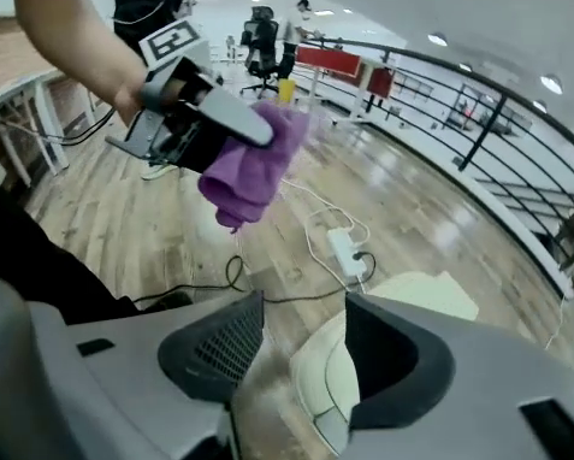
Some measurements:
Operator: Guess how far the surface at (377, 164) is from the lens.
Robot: Somewhere near 128.4 cm.
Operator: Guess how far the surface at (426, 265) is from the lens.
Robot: Somewhere near 73.0 cm.
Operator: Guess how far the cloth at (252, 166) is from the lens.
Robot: Somewhere near 16.9 cm.
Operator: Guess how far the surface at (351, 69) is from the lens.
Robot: Somewhere near 121.9 cm.
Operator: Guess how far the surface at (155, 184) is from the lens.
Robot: Somewhere near 90.0 cm.
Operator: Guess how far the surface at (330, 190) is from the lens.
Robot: Somewhere near 100.7 cm.
